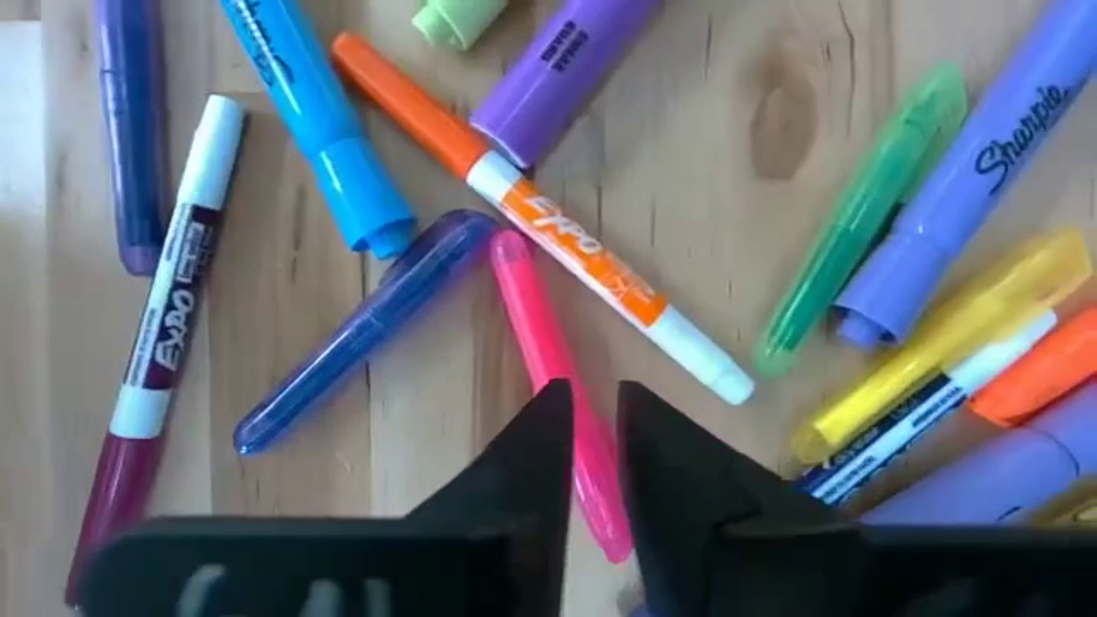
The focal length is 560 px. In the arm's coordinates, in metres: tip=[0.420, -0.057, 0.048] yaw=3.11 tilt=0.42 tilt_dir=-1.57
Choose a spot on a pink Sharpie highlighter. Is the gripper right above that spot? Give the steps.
Pink Sharpie highlighter: at (539, 333)
Where the gripper would land: (593, 396)
Error right in the picture ≈ -0.013 m
Error up in the picture ≈ 0.016 m
Picture right, in the arm's axes = (cos(yaw), sin(yaw)) = (cos(3.11), sin(3.11)) = (-1.000, 0.032)
Picture up, in the arm's axes = (-sin(yaw), cos(yaw)) = (-0.032, -1.000)
Move = error right × picture right + error up × picture up = -0.013 × (-1.000, 0.032) + 0.016 × (-0.032, -1.000) = (0.012, -0.016) m
Target = tip + move = (0.420, -0.057) + (0.012, -0.016) = (0.432, -0.073) m
Length of the move = √(0.012² + (-0.016)²) = 0.02000 m
Lined up (within 0.02 m)? 0.02000 ≥ 0.02, so no
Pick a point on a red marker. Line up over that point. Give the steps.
Red marker: at (127, 456)
Where the gripper would land: (593, 396)
Error right in the picture ≈ -0.118 m
Error up in the picture ≈ -0.015 m
Picture right, in the arm's axes = (cos(yaw), sin(yaw)) = (cos(3.11), sin(3.11)) = (-1.000, 0.032)
Picture up, in the arm's axes = (-sin(yaw), cos(yaw)) = (-0.032, -1.000)
Move = error right × picture right + error up × picture up = -0.118 × (-1.000, 0.032) + (-0.015) × (-0.032, -1.000) = (0.118, 0.011) m
Target = tip + move = (0.420, -0.057) + (0.118, 0.011) = (0.538, -0.046) m
Length of the move = √(0.118² + 0.011²) = 0.119 m
Lined up before the move (within 0.02 m)? 0.119 ≥ 0.02, so no
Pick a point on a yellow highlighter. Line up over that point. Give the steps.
Yellow highlighter: at (1046, 268)
Where the gripper would land: (593, 396)
Error right in the picture ≈ 0.110 m
Error up in the picture ≈ 0.030 m
Picture right, in the arm's axes = (cos(yaw), sin(yaw)) = (cos(3.11), sin(3.11)) = (-1.000, 0.032)
Picture up, in the arm's axes = (-sin(yaw), cos(yaw)) = (-0.032, -1.000)
Move = error right × picture right + error up × picture up = 0.110 × (-1.000, 0.032) + 0.030 × (-0.032, -1.000) = (-0.111, -0.026) m
Target = tip + move = (0.420, -0.057) + (-0.111, -0.026) = (0.309, -0.083) m
Length of the move = √((-0.111)² + (-0.026)²) = 0.114 m
Lined up before the move (within 0.02 m)? 0.114 ≥ 0.02, so no
